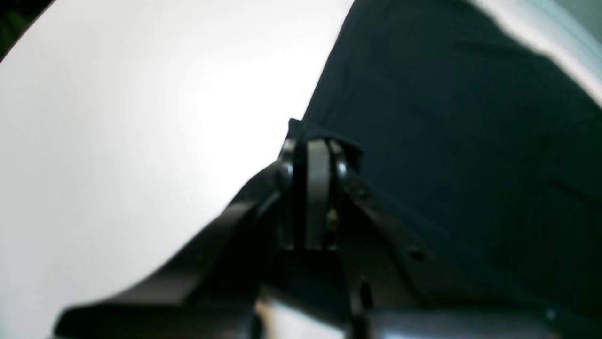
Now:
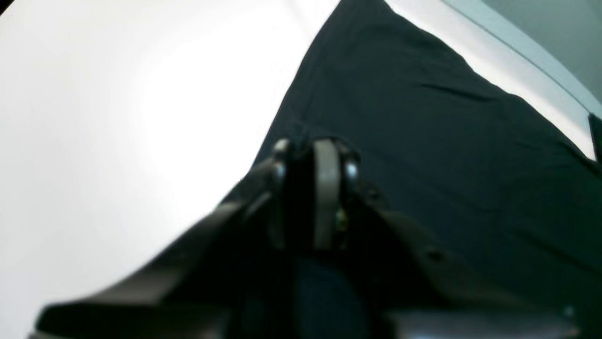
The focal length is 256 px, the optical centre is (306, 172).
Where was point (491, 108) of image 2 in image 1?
[522, 64]
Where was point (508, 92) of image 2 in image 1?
[540, 50]
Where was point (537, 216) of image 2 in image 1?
[567, 161]
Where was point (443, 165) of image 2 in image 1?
[475, 112]
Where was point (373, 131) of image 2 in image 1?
[409, 81]
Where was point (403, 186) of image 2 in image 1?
[437, 127]
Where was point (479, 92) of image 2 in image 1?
[511, 49]
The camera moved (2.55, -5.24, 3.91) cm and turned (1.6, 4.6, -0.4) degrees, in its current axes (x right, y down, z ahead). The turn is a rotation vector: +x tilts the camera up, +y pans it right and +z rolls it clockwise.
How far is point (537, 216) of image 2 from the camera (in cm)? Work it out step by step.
Same point in image 1: (567, 161)
Lens distortion: small
Without the rotation = (567, 161) rotated by (-1.6, -4.6, 0.4) degrees = (528, 170)
Parallax in y = 170 - 216 = -46 px
Pixels from centre = 170 - 172 = -2 px
Depth = (focal length * move down - pixels from centre * move ahead) / parallax = (256 * (-5.24) - (-2) * 3.91) / (-46) = (-1341.44 - (-7.82)) / (-46) = -1333.62 / (-46) = 29.0 cm
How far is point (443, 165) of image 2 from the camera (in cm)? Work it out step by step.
Same point in image 1: (475, 112)
Lens distortion: small
Without the rotation = (475, 112) rotated by (-1.6, -4.6, 0.4) degrees = (446, 123)
Parallax in y = 123 - 165 = -42 px
Pixels from centre = 123 - 172 = -49 px
Depth = (focal length * move down - pixels from centre * move ahead) / parallax = (256 * (-5.24) - (-49) * 3.91) / (-42) = (-1341.44 - (-191.59)) / (-42) = -1149.85 / (-42) = 27.4 cm
